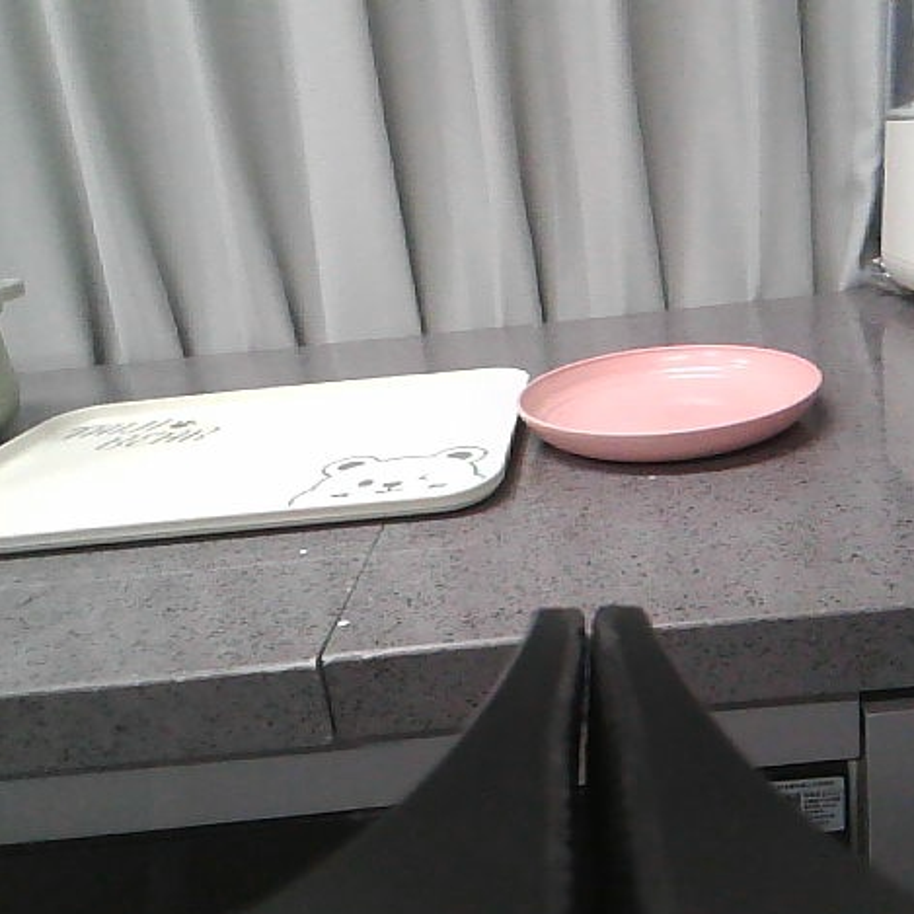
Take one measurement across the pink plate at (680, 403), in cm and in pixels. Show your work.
Actual size: about 19.1 cm
Endpoints: (521, 403), (809, 403)
Apparent size = 809 - 521 = 288 px
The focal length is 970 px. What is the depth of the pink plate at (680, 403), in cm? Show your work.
Depth = focal length * actual size / apparent size = 970 * 19.1 / 288 = 64.3 cm
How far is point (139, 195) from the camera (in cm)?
98.1
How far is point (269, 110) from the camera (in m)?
0.956
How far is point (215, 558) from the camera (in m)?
0.513
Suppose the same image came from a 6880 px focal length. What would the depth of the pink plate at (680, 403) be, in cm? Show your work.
Depth = focal length * actual size / apparent size = 6880 * 19.1 / 288 = 456.3 cm
